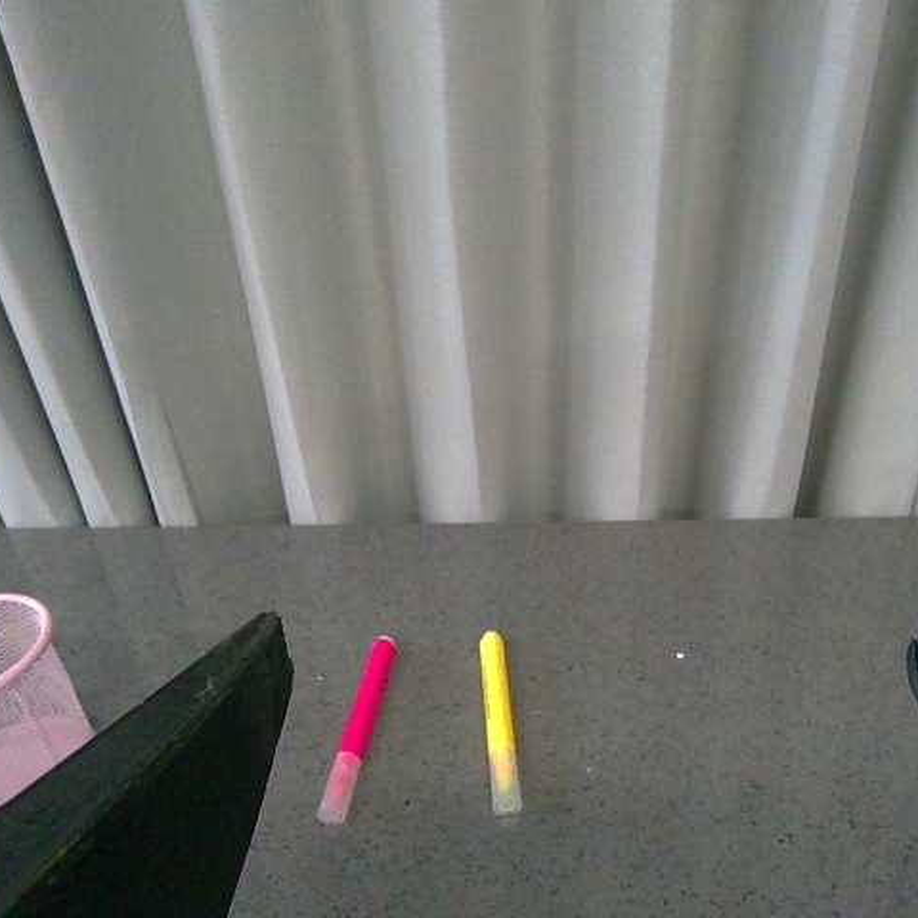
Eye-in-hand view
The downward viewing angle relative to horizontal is 27 deg.
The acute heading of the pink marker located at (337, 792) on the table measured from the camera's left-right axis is 81 deg.
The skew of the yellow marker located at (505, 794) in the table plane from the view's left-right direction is 88 deg.
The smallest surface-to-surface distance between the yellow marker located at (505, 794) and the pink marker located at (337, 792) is 5.8 cm.
